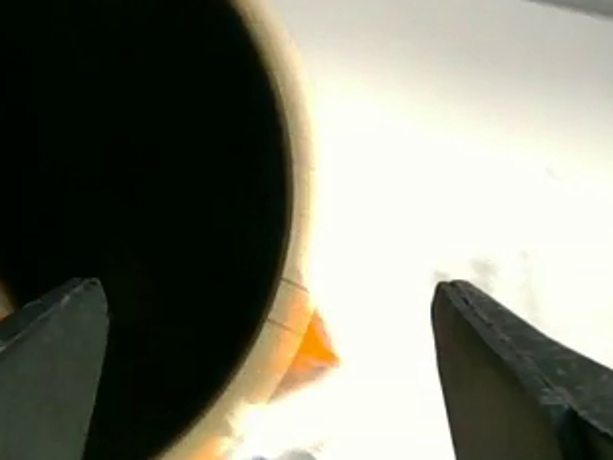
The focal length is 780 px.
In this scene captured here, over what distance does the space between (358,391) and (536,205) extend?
0.839 feet

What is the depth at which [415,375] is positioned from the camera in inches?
22.78

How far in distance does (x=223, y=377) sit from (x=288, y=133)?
8.3cm

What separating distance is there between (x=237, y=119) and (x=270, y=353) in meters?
0.092

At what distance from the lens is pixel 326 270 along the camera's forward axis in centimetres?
56.3

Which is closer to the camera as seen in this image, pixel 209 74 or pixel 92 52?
pixel 209 74

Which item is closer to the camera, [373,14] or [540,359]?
[540,359]

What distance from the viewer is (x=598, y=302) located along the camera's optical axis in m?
0.695

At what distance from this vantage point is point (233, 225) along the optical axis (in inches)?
11.52

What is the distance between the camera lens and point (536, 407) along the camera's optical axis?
0.281 feet

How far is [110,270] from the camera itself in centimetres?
36.5

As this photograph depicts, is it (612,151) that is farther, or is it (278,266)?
(612,151)

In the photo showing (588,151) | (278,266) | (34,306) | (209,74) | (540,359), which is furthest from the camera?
(588,151)

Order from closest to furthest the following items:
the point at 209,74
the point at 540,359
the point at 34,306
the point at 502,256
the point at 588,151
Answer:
1. the point at 540,359
2. the point at 34,306
3. the point at 209,74
4. the point at 502,256
5. the point at 588,151

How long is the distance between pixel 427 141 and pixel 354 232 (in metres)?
0.117

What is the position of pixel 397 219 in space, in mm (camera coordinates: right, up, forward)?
(71, 9, 608)

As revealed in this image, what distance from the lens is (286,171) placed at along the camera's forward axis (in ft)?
0.860

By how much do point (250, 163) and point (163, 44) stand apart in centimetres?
6.0

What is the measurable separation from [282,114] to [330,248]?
0.312 m

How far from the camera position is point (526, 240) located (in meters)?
0.671

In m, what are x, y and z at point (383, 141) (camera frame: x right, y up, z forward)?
(0.062, 0.071, 0.622)

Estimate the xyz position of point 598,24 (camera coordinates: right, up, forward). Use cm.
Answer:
(30.5, 21.5, 80.7)

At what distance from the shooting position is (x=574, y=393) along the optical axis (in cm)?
8.8
